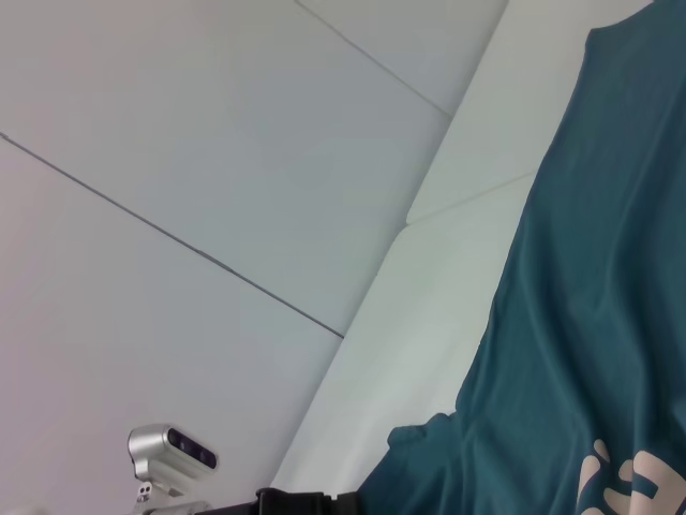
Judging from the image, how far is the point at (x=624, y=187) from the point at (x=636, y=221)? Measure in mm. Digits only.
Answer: 47
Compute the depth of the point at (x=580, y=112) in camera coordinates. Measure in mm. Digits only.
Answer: 610
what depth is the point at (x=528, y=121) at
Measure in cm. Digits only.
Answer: 74.1
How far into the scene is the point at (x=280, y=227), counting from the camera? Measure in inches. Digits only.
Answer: 36.4
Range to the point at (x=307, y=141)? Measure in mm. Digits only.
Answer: 948
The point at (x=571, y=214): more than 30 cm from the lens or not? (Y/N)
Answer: Y
